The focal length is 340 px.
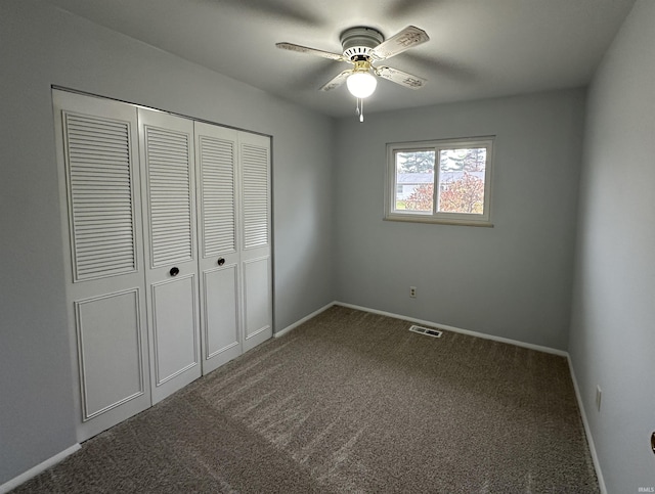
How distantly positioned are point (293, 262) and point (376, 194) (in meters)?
1.30

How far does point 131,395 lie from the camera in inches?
90.0

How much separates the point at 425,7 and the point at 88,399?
2.92 meters

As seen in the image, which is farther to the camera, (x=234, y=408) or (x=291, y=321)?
(x=291, y=321)

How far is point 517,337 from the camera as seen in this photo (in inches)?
135

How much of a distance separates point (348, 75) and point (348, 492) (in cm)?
237

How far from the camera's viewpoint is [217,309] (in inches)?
114

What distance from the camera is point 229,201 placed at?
293 cm

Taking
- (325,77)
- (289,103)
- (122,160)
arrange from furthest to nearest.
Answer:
(289,103)
(325,77)
(122,160)

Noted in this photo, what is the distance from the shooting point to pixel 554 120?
3.04m

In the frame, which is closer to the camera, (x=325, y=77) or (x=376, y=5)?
(x=376, y=5)

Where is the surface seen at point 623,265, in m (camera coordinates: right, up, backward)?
(1.45, -0.09, -1.65)

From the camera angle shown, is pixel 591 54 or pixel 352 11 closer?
pixel 352 11

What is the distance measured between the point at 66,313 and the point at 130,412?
851 mm

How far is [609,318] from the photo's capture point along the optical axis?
6.07 ft

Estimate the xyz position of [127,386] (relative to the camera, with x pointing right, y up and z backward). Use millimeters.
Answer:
(-1339, -931, -2260)

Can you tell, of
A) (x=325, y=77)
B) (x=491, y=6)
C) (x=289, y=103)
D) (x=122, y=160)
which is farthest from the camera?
(x=289, y=103)

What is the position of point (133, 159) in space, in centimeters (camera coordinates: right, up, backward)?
(-126, 57, -219)

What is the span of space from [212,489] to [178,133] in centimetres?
225

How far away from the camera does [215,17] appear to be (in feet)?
6.02

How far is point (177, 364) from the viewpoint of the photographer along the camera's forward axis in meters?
2.61

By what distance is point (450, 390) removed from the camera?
105 inches

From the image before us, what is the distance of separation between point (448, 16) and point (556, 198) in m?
2.10
